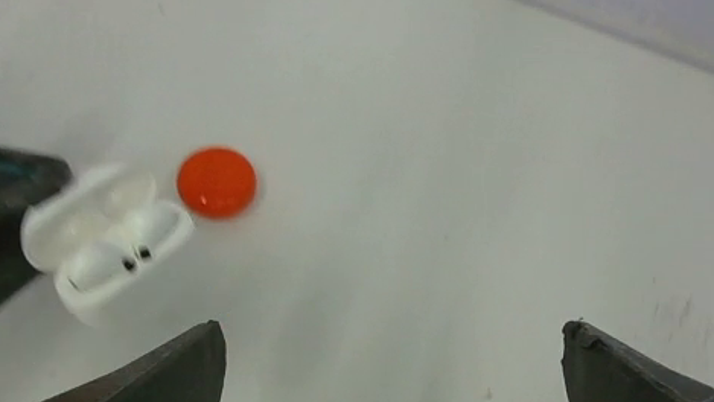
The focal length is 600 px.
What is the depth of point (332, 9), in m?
0.471
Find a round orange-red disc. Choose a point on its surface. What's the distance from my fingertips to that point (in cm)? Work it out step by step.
Where the fingertips would meet: pixel (393, 334), depth ~ 14.9 cm
Round orange-red disc: pixel (215, 180), depth ~ 36.9 cm
Ahead = object depth - fingertip depth = 36.9 - 14.9 = 22.0 cm
Right of the fingertips ~ -11.3 cm
Down from the fingertips ~ -7.1 cm
Straight-line distance = sqrt(ahead**2 + right**2 + down**2) = sqrt(22.0**2 + (-11.3)**2 + (-7.1)**2) = 25.7 cm
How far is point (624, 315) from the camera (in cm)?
39.2
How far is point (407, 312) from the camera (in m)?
0.370
